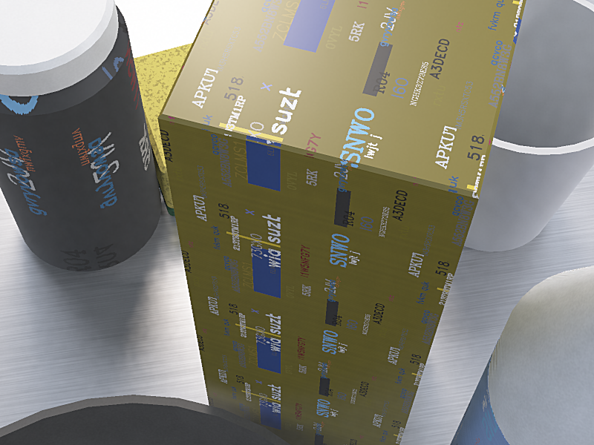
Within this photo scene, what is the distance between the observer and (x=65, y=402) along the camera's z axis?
1.293 feet

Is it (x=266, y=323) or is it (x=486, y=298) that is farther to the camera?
(x=486, y=298)

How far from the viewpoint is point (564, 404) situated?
24.3cm

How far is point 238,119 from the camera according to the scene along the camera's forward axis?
0.660ft

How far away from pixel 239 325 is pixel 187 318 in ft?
0.454

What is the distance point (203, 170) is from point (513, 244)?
24.3 centimetres

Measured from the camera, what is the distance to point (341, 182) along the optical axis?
0.664 ft

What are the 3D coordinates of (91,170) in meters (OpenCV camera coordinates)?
(-0.075, -0.019, 0.360)

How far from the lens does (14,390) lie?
39.6 centimetres

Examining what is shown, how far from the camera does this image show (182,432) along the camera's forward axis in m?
0.342

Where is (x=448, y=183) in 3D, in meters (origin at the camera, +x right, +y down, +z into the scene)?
(0.030, -0.008, 0.194)

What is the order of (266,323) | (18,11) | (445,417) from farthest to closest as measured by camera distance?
(445,417) > (18,11) > (266,323)

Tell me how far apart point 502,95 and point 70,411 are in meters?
0.197

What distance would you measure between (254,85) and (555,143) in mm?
257

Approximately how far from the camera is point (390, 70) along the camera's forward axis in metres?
0.208

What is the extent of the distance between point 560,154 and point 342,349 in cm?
12.5

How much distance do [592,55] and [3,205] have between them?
0.263 metres

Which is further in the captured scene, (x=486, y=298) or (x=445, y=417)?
(x=486, y=298)

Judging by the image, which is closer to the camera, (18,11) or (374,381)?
(374,381)

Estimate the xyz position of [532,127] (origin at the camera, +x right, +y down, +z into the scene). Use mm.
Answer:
(106, -43, 439)

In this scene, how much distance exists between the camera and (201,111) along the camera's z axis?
202 millimetres

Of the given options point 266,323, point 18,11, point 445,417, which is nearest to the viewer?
point 266,323

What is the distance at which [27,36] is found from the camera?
0.316 metres
